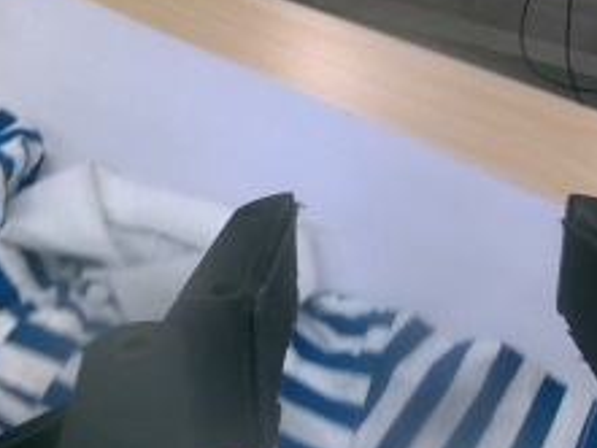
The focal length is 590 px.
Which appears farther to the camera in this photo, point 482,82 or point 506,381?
point 482,82

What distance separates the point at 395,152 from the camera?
0.952 feet

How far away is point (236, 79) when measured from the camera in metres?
0.340

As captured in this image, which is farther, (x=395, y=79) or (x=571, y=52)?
(x=571, y=52)

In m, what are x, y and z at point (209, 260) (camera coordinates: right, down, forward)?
(-0.012, 0.005, 0.086)

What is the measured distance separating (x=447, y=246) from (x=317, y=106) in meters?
0.114

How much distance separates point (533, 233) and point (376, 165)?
8.2cm

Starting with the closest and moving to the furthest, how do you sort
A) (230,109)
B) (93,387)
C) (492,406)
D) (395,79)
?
(93,387) < (492,406) < (230,109) < (395,79)

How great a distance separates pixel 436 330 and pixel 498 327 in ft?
0.080

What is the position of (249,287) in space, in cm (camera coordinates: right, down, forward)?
(-0.6, 0.8, 7.6)

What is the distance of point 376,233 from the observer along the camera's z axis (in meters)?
0.259

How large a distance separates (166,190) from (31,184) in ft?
0.197

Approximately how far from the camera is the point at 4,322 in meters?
0.225

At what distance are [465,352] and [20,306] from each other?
0.166m

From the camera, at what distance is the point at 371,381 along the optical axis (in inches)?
8.47

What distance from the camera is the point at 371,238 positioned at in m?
0.257

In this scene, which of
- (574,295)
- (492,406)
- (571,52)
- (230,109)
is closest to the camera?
(574,295)

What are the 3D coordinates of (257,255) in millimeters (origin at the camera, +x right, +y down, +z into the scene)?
(-5, 4, 84)

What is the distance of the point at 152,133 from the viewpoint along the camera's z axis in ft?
1.034

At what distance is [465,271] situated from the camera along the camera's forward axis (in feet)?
0.791

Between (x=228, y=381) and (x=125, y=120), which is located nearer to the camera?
(x=228, y=381)

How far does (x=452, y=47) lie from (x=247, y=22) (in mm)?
1144

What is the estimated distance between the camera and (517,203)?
261 millimetres
